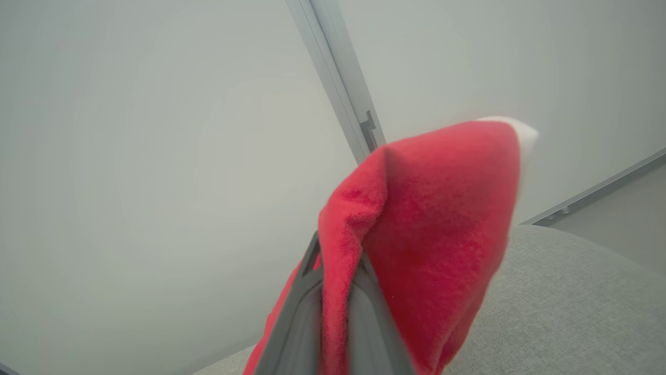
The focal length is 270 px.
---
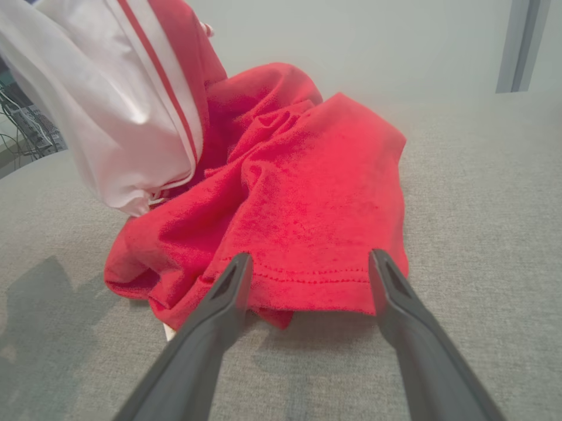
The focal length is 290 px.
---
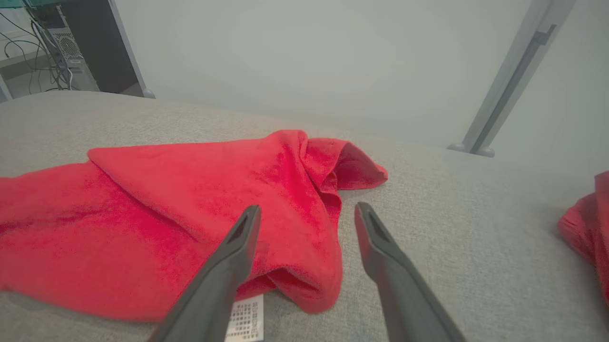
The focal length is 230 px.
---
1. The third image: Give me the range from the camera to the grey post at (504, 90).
Its depth is about 49.0 centimetres.
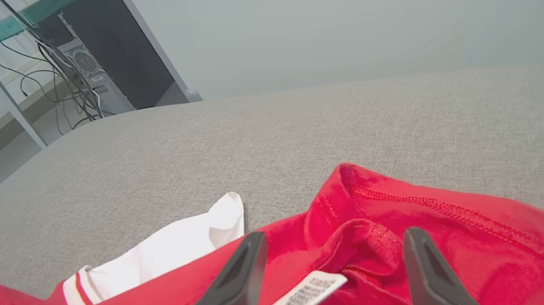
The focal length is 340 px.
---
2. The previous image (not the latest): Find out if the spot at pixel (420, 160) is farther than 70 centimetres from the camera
no
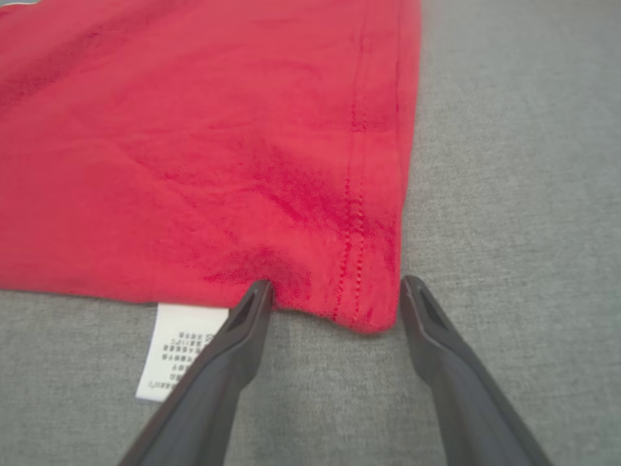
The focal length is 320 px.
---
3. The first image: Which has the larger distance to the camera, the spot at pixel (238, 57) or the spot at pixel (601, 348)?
the spot at pixel (238, 57)
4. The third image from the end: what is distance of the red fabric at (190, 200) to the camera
About 13.4 centimetres.
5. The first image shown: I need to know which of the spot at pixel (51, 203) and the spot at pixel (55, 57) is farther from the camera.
That would be the spot at pixel (51, 203).
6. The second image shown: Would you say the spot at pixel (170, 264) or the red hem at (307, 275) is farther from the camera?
The spot at pixel (170, 264), it's more distant.
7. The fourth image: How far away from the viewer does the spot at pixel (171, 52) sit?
Looks like 87.1 centimetres.
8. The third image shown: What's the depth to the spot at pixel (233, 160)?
Roughly 17.4 centimetres from the viewpoint.
